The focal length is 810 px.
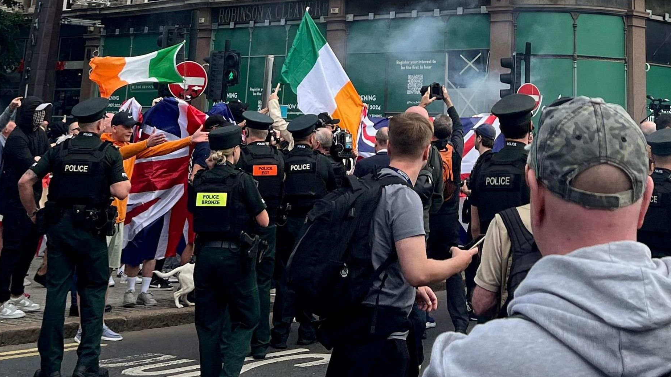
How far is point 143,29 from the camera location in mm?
29351

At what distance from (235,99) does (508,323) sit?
26191 millimetres

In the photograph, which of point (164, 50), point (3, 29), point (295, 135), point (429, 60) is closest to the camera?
point (295, 135)

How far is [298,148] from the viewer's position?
25.6 feet

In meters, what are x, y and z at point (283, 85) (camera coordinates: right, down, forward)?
(-1.66, -3.33, 26.08)

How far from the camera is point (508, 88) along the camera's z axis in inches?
878

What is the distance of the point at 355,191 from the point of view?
3.62 metres

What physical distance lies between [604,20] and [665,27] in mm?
2391

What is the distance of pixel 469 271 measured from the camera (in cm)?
776

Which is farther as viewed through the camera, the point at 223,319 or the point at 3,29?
the point at 3,29

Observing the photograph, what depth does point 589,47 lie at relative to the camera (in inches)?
876

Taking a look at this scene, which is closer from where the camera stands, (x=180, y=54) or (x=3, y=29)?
(x=180, y=54)

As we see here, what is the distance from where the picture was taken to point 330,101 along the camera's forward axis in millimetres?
11372

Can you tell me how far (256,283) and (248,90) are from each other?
21560 millimetres

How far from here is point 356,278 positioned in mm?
3508

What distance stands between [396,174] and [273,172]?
3548 mm

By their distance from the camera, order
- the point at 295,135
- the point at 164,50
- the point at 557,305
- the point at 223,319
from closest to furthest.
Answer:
the point at 557,305, the point at 223,319, the point at 295,135, the point at 164,50

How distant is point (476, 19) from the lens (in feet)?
74.3

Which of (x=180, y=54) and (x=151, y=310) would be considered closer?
(x=151, y=310)

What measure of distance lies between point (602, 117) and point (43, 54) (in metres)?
17.0

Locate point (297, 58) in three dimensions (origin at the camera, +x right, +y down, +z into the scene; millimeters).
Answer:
(-561, -1939, 12028)

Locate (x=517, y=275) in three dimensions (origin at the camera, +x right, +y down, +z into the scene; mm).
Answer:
(595, 284, 2655)

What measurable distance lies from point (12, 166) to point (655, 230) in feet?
22.0
